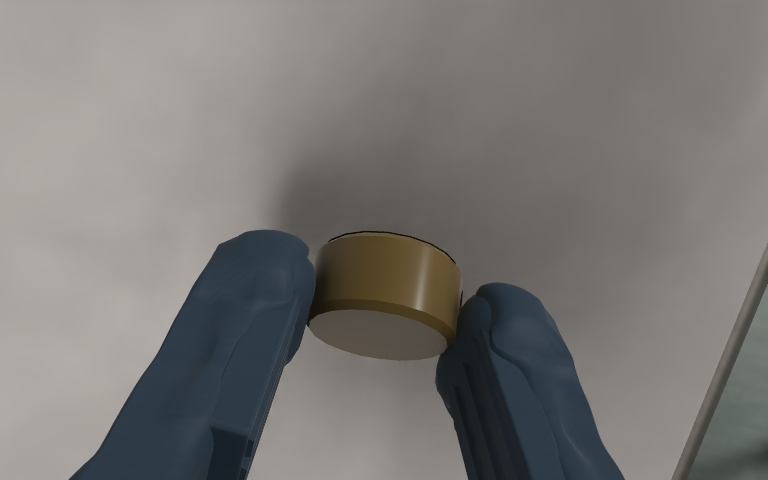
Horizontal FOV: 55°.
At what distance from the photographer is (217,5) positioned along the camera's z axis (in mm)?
130

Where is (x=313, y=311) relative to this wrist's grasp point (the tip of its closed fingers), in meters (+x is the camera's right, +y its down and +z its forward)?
(-0.010, -0.002, -0.009)

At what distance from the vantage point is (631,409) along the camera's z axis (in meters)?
0.16

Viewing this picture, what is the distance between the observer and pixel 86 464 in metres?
0.07

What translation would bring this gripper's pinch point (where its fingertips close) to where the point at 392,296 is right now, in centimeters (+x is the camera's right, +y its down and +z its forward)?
(0.2, -0.4, -1.5)

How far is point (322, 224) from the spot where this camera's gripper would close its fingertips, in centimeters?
2.9

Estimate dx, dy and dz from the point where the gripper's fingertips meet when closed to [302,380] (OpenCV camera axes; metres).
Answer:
(-0.016, 0.017, 0.031)

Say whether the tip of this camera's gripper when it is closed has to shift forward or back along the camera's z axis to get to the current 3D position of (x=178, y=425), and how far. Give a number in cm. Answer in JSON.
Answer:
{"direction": "back", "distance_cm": 4.1}

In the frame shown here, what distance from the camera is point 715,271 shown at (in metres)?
0.15

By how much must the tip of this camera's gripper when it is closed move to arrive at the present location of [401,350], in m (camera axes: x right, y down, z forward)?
(0.004, 0.006, 0.000)

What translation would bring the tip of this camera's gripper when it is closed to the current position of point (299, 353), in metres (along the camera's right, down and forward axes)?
(-0.017, 0.011, 0.030)

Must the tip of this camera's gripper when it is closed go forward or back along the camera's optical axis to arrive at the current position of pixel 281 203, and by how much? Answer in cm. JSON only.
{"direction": "forward", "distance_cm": 2.0}

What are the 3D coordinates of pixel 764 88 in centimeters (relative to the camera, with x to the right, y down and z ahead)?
(7.4, -3.0, 14.2)

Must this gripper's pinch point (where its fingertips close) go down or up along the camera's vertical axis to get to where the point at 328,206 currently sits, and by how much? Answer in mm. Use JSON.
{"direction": "up", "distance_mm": 19}

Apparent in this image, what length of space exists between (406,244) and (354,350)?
0.02 m

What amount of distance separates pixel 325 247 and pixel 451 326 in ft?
0.08

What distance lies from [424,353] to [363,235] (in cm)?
2.4

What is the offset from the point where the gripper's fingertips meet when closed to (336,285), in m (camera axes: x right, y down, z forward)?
(-0.006, -0.006, -0.012)

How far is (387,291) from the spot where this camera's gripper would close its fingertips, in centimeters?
1.5

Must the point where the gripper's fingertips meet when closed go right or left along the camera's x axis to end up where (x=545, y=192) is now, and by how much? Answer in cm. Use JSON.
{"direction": "right", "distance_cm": 3.3}
